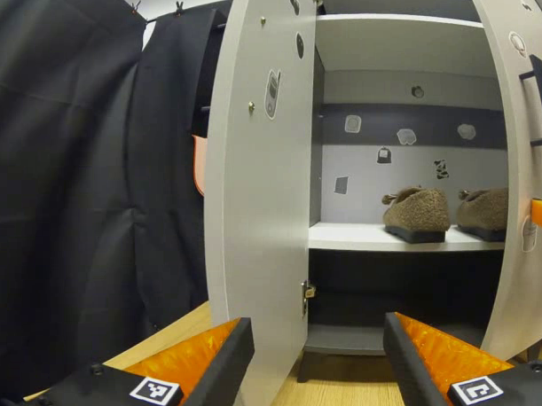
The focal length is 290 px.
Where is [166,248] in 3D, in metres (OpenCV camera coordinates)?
(-0.439, 0.214, 1.115)

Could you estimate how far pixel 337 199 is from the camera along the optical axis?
0.714m

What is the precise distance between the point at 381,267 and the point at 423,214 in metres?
0.375

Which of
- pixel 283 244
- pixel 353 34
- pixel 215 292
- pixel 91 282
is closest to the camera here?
pixel 215 292

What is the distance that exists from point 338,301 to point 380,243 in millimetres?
335

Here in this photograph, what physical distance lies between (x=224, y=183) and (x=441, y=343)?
6.75 inches

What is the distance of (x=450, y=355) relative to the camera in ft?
0.282

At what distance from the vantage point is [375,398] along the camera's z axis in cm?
41.4

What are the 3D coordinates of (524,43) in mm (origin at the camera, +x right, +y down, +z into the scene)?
(489, -367, 304)

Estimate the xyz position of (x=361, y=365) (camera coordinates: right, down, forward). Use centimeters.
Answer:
(19.2, 43.8, 54.1)

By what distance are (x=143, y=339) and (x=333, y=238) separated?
3.394 feet

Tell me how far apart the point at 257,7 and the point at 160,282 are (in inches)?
45.09

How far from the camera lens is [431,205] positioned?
0.349m

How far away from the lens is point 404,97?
2.053 ft

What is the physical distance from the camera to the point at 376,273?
68.8 cm

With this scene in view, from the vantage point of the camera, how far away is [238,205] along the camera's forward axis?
0.221 metres

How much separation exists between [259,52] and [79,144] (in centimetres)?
90.0

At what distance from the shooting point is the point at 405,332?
0.118 m

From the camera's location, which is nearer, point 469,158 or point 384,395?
point 384,395

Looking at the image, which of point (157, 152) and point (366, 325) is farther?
point (157, 152)

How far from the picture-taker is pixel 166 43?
1.086 meters

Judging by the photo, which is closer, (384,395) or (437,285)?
(384,395)

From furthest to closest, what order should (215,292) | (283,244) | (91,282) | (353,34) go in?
(91,282) → (353,34) → (283,244) → (215,292)
